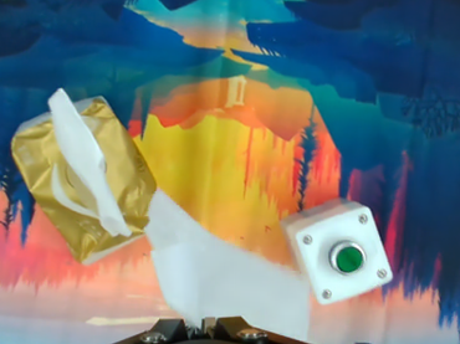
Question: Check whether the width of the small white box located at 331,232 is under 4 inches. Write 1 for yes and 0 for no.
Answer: 1

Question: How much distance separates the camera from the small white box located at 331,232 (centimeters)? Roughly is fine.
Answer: 49

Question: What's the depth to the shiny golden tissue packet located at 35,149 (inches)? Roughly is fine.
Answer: 19

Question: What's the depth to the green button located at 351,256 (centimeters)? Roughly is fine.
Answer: 48

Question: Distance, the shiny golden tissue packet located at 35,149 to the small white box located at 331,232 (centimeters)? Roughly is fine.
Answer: 27

